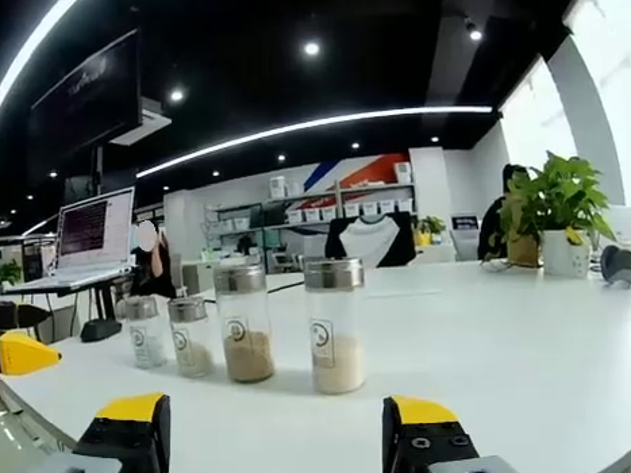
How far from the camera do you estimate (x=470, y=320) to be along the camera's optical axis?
0.398m

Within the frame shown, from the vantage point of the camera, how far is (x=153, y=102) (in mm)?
2732

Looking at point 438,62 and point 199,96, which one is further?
point 199,96

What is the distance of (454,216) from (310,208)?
2957mm

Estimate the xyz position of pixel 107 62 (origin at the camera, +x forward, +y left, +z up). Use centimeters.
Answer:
(57.5, 58.9, 56.1)

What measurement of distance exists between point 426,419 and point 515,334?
33.4cm

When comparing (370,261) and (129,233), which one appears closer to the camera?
(129,233)

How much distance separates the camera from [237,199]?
5596 millimetres

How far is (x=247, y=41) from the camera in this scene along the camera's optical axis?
2351 millimetres

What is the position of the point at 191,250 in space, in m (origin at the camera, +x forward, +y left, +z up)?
(5.238, 2.425, -0.244)

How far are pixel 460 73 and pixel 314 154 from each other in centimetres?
328.4

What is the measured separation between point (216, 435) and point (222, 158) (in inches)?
229.63

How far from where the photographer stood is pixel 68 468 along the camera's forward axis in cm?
3.4

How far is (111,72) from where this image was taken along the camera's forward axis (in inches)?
22.75

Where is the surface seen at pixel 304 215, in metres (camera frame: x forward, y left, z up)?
(5.543, 0.205, 0.407)

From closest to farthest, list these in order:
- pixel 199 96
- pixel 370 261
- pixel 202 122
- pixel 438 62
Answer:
pixel 370 261 → pixel 438 62 → pixel 199 96 → pixel 202 122

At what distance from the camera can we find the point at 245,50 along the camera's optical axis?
98.29 inches

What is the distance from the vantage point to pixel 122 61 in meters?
0.573

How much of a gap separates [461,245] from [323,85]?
2.784 m

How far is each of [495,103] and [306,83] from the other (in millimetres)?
2816

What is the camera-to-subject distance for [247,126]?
4309mm

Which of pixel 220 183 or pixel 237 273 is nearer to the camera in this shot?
pixel 237 273

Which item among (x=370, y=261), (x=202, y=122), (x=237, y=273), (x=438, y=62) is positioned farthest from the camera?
(x=202, y=122)
